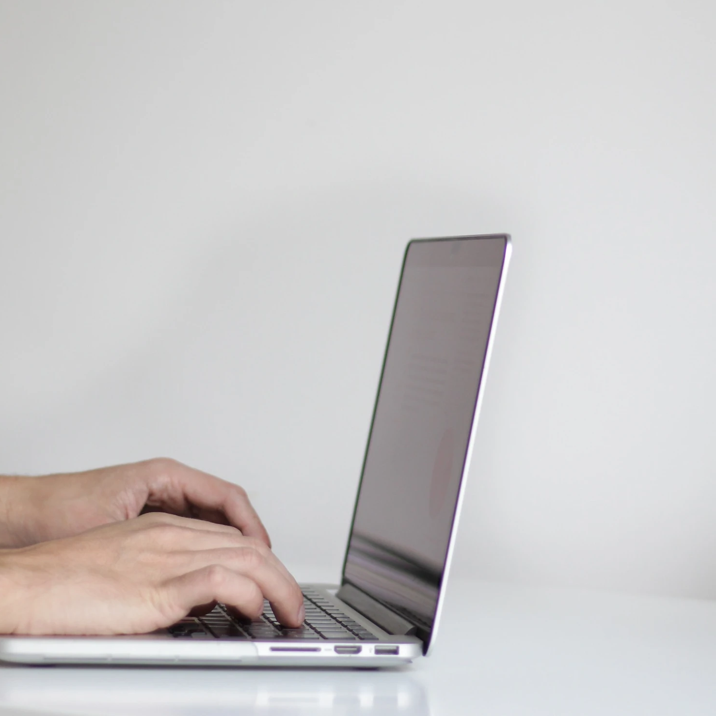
the spot at pixel [281, 252] or the laptop keyboard nearer to camera Answer: the laptop keyboard
How far is the spot at pixel [191, 369] from me, looking through this camera? I need it in millimeters. Answer: 1098 mm
Is the spot at pixel [309, 168] nearer than 700 mm to the camera or not? Answer: nope
Give me the range from the camera to the spot at pixel [148, 489]. I need it in millimeters. Answer: 861 mm
how far is it the laptop keyboard at [271, 629] to the spot at pixel [281, 252]
I need it in millimeters. Answer: 427 mm
